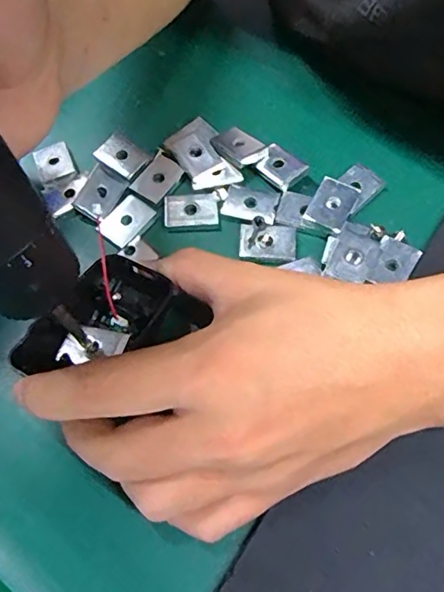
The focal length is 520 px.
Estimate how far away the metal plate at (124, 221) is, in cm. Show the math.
Edges: (108, 241), (146, 203)
True size ≈ 2.8 cm
Size in pixels = √((146 − 108)² + (241 − 203)²) = 54 px
Distance from the camera = focal length × true size ÷ size in pixels = 520 × 2.8 ÷ 54 = 27.0 cm
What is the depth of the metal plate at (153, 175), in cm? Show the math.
Edges: (174, 161), (142, 198)
True size ≈ 2.7 cm
Size in pixels = √((174 − 142)² + (198 − 161)²) = 49 px
Distance from the camera = focal length × true size ÷ size in pixels = 520 × 2.7 ÷ 49 = 28.7 cm
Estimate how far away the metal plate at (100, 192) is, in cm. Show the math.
Edges: (114, 173), (86, 218)
True size ≈ 2.8 cm
Size in pixels = √((114 − 86)² + (218 − 173)²) = 53 px
Distance from the camera = focal length × true size ÷ size in pixels = 520 × 2.8 ÷ 53 = 27.5 cm
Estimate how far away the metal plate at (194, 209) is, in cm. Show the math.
Edges: (163, 212), (218, 211)
True size ≈ 2.9 cm
Size in pixels = √((218 − 163)² + (212 − 211)²) = 55 px
Distance from the camera = focal length × true size ÷ size in pixels = 520 × 2.9 ÷ 55 = 27.4 cm
